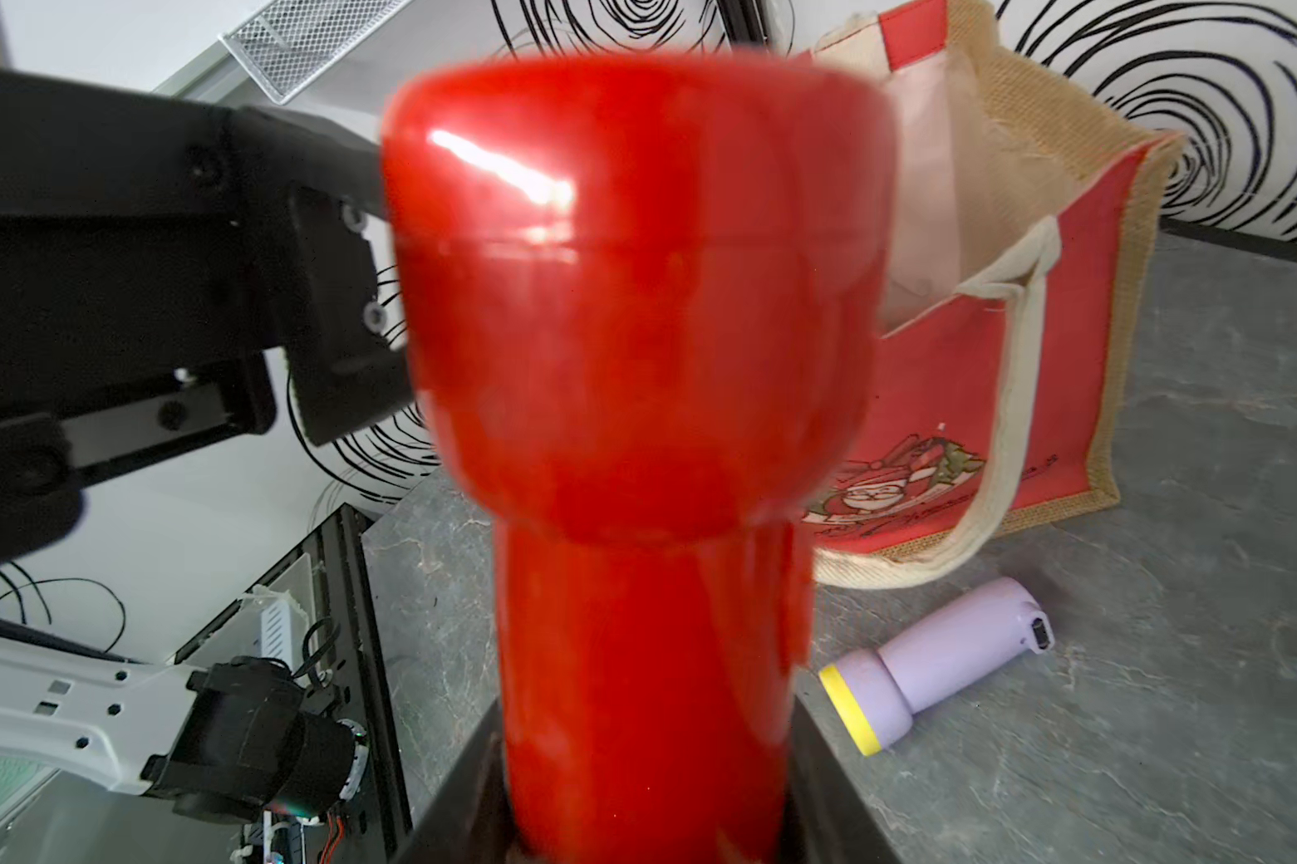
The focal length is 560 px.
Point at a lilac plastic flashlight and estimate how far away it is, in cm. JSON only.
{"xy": [887, 684], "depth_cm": 29.9}
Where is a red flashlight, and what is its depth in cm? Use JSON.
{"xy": [643, 209], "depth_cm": 4.5}
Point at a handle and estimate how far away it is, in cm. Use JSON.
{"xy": [1009, 282], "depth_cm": 18.8}
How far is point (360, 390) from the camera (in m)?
0.124
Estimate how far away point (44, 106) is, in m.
0.089
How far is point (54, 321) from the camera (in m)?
0.097
